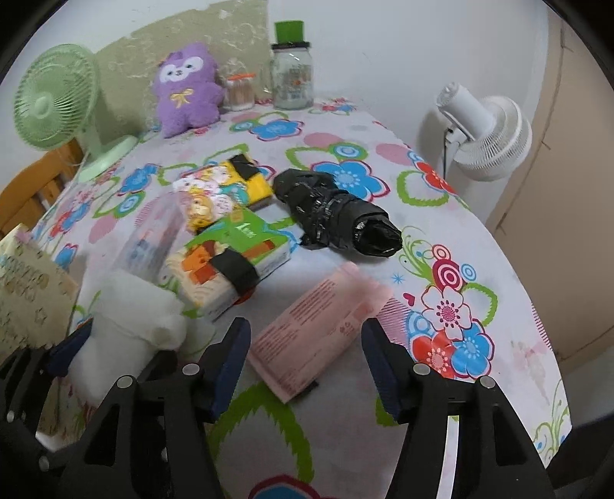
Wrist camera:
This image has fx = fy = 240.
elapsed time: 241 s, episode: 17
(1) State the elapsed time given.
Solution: 241 s
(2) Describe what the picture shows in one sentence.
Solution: A table with a colourful flowered cloth holds a pink packet, small wrapped packages, a black wrapped object, a purple plush toy, a glass jar and a green fan, with black gripper fingers in the foreground.
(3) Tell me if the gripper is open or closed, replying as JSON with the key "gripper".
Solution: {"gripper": "open"}
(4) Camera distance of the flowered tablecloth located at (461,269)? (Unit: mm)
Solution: Somewhere near 157 mm.
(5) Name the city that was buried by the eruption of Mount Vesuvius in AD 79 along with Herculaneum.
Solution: The city was Pompeii.
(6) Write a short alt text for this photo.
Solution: Black gripper fingers on either side of a pink packet on a floral tablecloth.
